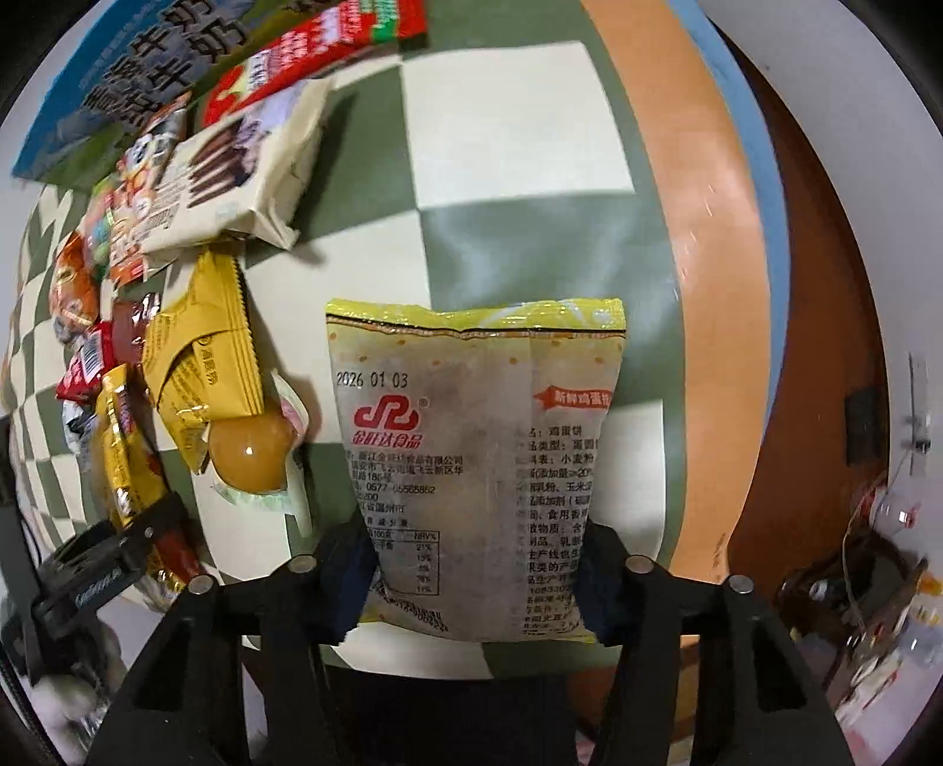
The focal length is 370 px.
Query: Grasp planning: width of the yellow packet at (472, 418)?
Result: ~60 millimetres
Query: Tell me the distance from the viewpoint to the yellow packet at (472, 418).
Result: ~83 millimetres
